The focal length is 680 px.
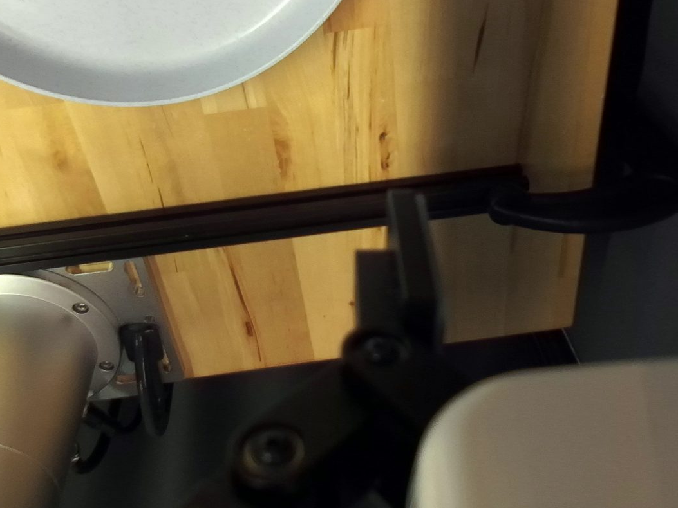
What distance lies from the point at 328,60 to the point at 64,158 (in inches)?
6.24

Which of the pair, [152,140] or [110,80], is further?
[152,140]

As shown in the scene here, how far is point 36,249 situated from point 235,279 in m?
0.122

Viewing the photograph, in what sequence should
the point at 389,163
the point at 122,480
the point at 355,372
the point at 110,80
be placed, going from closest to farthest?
the point at 355,372, the point at 110,80, the point at 389,163, the point at 122,480

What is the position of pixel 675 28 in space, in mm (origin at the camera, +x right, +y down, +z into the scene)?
(217, -146, 437)

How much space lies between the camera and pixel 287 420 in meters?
0.099

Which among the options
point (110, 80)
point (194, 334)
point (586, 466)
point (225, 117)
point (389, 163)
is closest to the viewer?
point (586, 466)

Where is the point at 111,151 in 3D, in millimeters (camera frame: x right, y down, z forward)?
(-128, -58, 381)

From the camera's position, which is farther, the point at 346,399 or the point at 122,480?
the point at 122,480

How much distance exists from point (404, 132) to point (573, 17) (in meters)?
0.107

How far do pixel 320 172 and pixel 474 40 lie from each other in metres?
0.114

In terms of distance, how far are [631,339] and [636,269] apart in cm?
6.4

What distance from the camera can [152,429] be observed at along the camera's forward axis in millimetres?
489

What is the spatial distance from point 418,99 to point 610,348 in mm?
331

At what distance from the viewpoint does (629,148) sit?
42.6 cm

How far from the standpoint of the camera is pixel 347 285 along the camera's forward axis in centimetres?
46.3

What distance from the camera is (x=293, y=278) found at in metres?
0.456

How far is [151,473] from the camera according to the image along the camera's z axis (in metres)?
0.645

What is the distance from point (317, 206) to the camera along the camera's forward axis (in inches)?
16.00

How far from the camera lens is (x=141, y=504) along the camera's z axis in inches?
24.57

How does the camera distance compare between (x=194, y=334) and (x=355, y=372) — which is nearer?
(x=355, y=372)

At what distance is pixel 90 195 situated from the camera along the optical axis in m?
0.399

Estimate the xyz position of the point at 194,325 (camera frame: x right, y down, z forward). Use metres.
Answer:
(-0.100, 0.049, 0.475)
